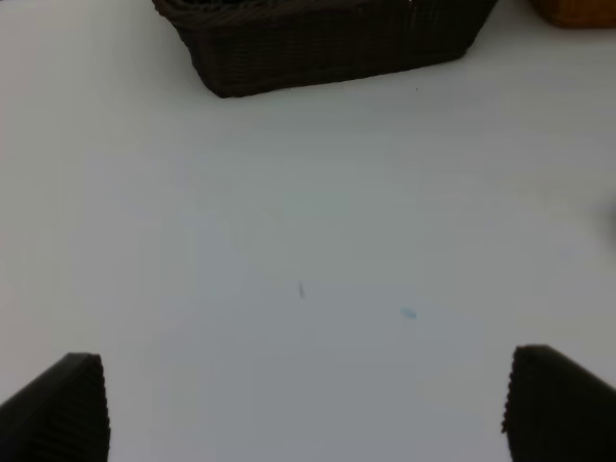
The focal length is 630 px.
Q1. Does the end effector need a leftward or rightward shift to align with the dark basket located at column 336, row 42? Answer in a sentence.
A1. In this image, the dark basket located at column 336, row 42 sits on the gripper's right.

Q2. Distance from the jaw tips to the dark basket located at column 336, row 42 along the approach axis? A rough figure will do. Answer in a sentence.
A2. Ignoring sideways offset, the dark basket located at column 336, row 42 is ahead of the fingertips along the gripper's axis by 419 mm.

